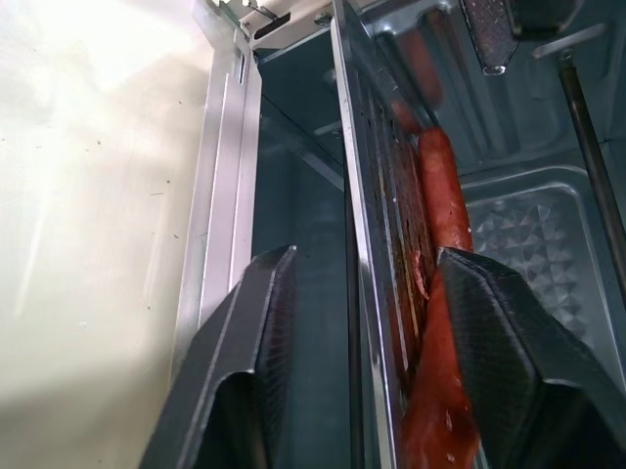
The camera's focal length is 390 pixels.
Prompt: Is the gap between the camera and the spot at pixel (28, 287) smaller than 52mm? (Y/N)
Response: N

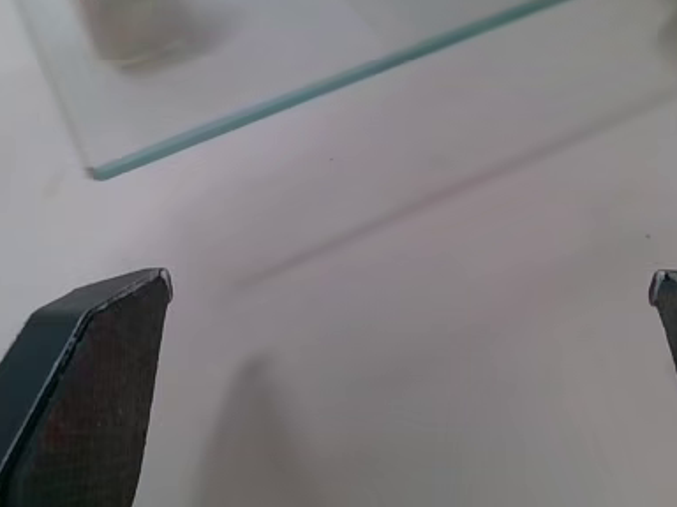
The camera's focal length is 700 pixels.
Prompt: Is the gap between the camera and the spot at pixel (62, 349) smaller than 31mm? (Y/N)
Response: N

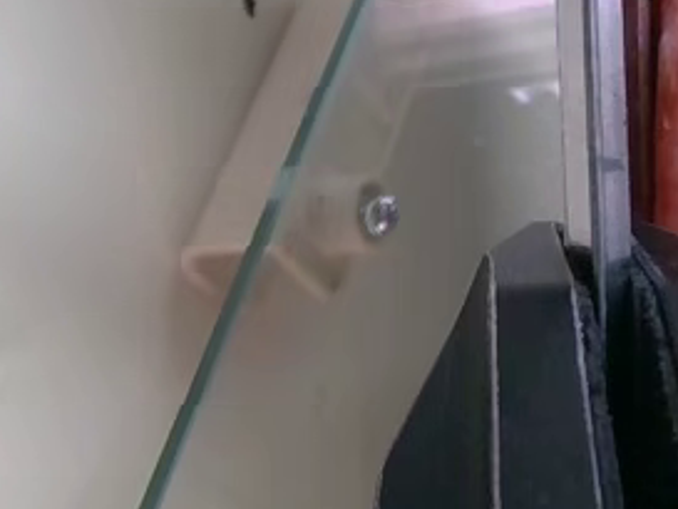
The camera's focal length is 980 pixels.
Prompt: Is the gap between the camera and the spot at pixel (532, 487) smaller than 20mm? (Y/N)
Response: N

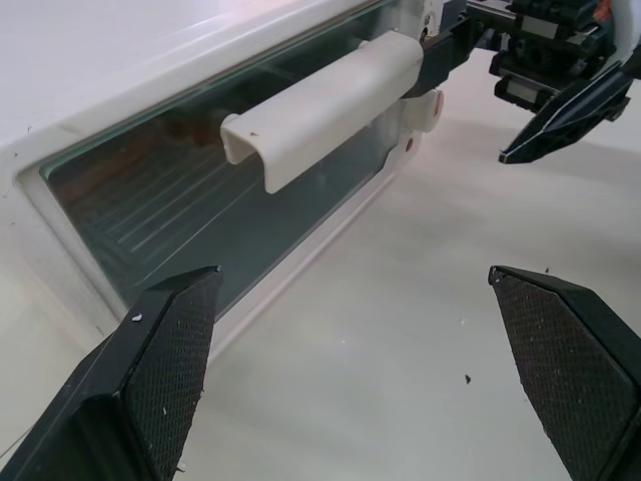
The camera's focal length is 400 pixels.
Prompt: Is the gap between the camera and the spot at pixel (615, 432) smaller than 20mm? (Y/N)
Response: N

